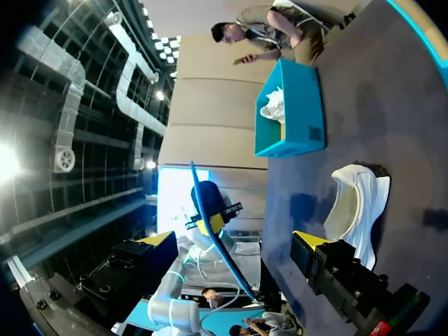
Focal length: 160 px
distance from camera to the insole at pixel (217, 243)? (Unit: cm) About 22.8 centimeters from the camera.
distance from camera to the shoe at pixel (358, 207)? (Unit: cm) About 18.7 centimeters from the camera.
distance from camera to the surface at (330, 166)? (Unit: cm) About 38.5 centimeters from the camera.
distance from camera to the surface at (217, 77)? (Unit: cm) About 228.2 centimeters from the camera.
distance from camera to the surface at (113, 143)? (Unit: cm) About 422.8 centimeters from the camera.
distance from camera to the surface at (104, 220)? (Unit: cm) About 358.9 centimeters from the camera.
